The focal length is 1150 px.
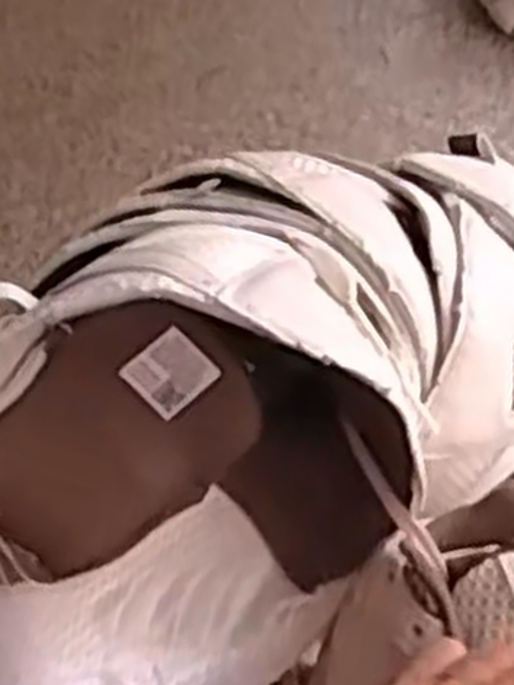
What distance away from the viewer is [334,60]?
4.058ft

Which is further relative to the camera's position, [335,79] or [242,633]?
[335,79]

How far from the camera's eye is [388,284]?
416 millimetres

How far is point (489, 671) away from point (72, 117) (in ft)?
3.18

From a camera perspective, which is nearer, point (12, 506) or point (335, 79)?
point (12, 506)

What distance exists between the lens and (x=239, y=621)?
415 millimetres

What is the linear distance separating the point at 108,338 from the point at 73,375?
17 millimetres

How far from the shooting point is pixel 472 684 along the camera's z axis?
1.062 feet

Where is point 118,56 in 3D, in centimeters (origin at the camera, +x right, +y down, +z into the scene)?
(-15.4, -31.9, 126.2)

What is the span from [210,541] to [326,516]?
0.04m

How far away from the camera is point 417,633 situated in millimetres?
364

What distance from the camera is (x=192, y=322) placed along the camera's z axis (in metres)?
0.39

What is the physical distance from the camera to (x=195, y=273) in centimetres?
35.1

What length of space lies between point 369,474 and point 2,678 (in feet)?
0.46

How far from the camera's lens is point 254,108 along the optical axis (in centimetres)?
120.4

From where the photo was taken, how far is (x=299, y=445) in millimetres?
429

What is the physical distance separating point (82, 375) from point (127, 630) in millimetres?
88

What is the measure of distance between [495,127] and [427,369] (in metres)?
0.78

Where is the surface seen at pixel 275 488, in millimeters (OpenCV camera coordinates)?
(7, 54, 435)

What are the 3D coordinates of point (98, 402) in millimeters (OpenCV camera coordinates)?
(-54, 21, 395)
